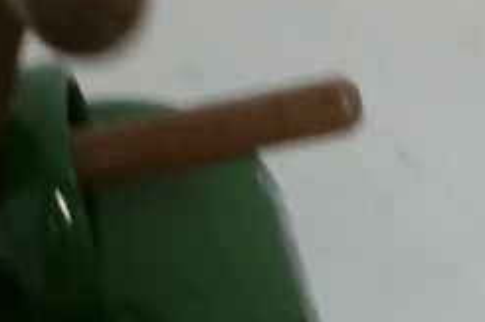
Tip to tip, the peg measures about 4.4 centimeters.
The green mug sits 19.5 centimeters from the camera.
